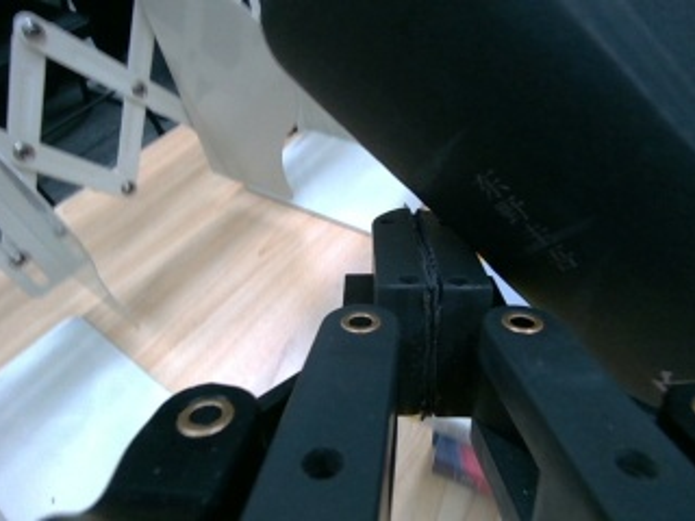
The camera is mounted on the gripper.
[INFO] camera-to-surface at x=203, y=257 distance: 0.327 m
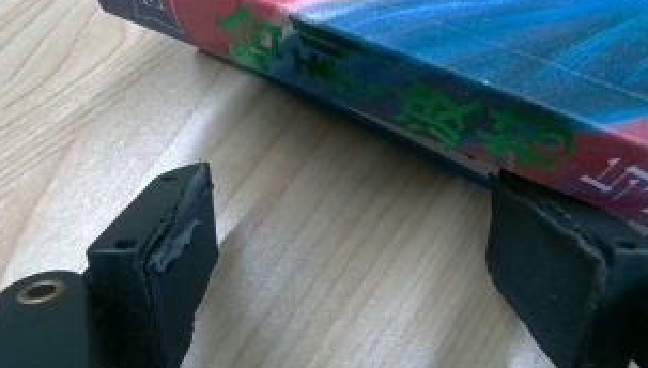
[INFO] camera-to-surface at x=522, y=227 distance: 0.078 m
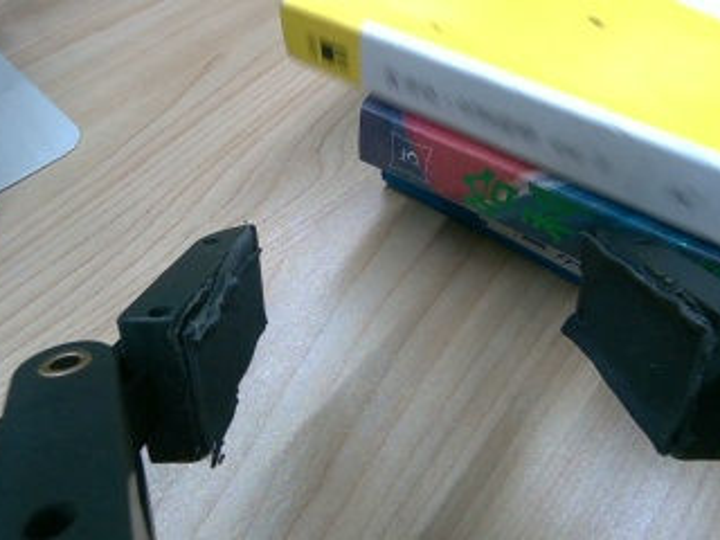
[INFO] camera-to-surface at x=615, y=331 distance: 0.083 m
